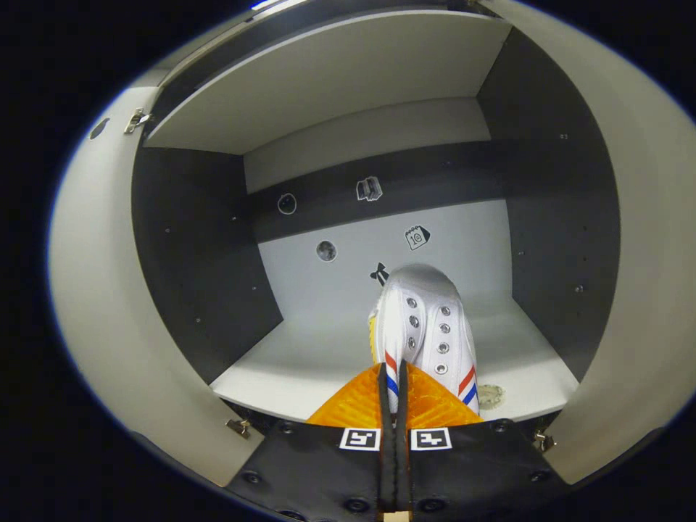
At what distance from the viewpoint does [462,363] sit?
0.121m

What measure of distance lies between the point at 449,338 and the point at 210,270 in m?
0.371

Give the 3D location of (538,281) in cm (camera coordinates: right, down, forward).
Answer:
(25.1, 3.1, 23.1)

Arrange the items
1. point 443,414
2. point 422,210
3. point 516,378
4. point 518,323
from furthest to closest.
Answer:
point 422,210
point 518,323
point 516,378
point 443,414

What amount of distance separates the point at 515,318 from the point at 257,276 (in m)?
0.487

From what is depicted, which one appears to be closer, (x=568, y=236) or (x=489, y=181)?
(x=568, y=236)

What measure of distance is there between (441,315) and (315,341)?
0.969 ft

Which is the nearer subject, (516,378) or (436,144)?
(516,378)

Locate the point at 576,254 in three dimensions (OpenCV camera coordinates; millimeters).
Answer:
(203, -8, 132)

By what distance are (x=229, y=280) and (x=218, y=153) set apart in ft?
0.937

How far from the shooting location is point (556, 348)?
17.5 cm

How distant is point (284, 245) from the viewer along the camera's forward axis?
45.0cm

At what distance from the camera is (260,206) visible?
1.460 feet

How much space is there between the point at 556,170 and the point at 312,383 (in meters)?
0.394

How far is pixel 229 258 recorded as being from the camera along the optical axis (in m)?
0.392

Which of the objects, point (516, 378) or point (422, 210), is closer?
point (516, 378)

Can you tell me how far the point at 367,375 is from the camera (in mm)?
116

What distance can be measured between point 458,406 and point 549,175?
244 mm

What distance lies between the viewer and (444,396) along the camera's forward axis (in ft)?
0.285

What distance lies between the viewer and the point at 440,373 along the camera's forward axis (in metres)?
0.121

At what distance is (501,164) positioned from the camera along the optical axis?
28.1 centimetres

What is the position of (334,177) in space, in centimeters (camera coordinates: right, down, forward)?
(-2.9, -16.7, 38.8)

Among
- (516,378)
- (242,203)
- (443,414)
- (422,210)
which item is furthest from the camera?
(242,203)
